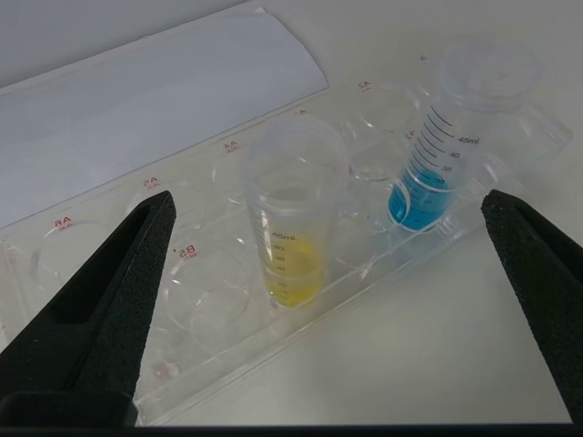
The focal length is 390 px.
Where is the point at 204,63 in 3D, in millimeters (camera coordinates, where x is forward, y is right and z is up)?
(292, -65, 116)

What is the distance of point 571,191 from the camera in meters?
0.250

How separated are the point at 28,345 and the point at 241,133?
0.697 ft

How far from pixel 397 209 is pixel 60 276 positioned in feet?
0.609

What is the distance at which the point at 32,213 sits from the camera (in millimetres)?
235

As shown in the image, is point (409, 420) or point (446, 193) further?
point (409, 420)

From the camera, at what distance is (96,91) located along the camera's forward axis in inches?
10.91

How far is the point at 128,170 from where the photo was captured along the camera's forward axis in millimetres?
249

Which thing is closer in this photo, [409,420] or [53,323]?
[53,323]

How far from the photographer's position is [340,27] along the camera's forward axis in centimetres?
31.7

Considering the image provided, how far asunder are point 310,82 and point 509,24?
0.619 ft

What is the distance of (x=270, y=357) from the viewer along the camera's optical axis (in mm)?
201

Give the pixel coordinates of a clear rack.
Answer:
(209, 295)

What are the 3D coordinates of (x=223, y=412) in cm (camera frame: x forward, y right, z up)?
(19.0, -3.2, -9.4)

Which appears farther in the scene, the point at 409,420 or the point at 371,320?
the point at 371,320

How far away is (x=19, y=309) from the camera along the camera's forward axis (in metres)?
0.209

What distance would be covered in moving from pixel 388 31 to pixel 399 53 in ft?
0.083

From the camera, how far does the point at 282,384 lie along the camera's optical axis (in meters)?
0.196
